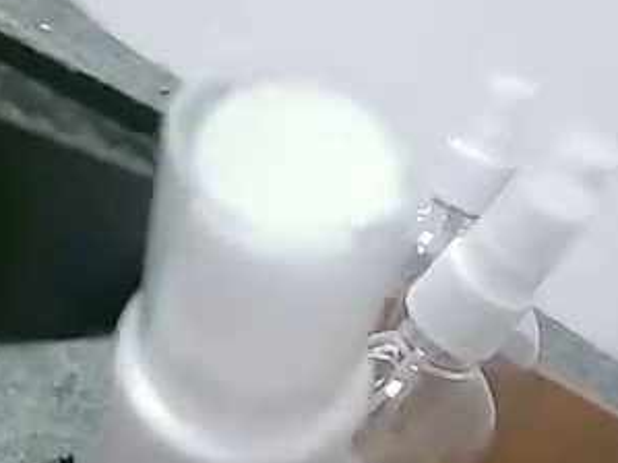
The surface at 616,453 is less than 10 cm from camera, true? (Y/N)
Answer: N
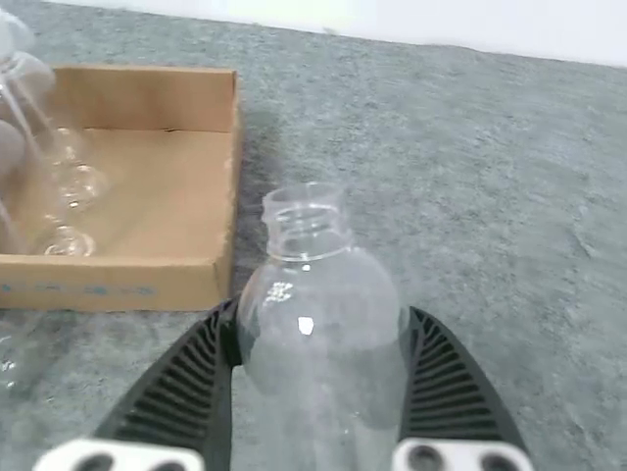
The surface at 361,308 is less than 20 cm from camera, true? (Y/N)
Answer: Y
